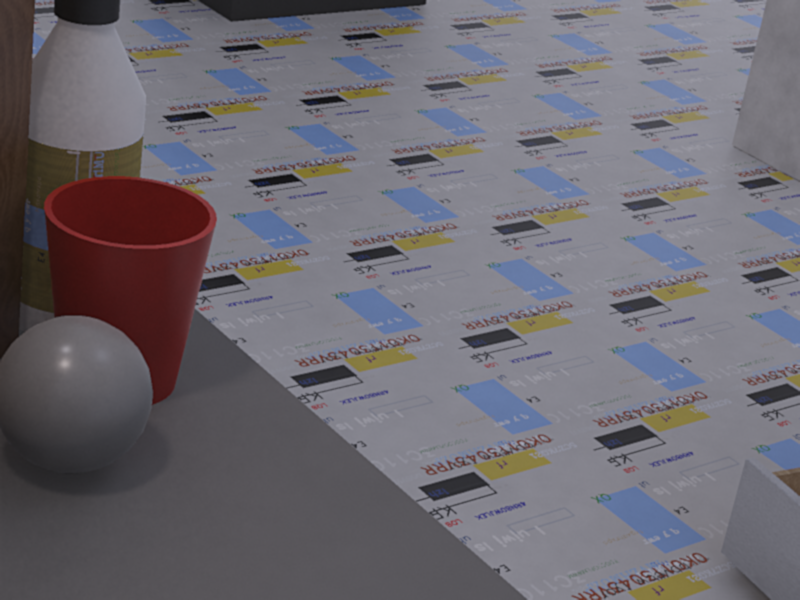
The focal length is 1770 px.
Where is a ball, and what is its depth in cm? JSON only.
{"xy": [73, 394], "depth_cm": 72.0}
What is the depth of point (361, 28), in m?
3.514
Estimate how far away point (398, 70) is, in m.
3.322
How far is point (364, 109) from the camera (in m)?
3.113
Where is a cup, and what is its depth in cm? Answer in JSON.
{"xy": [131, 274], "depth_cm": 77.0}
